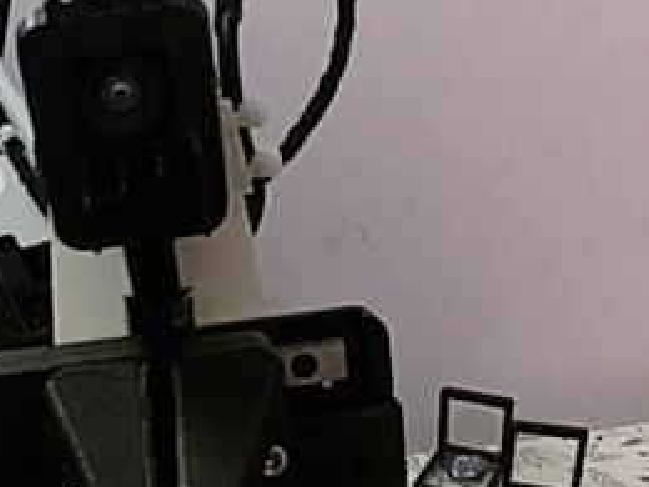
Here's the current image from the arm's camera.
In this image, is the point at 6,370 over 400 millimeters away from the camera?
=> No.
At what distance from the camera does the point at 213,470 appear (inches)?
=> 5.4 inches.
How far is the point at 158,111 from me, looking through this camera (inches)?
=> 6.1 inches.
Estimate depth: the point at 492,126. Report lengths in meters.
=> 0.793 meters.
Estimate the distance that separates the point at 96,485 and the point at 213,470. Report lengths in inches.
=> 0.8 inches.
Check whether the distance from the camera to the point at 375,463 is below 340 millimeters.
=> Yes.
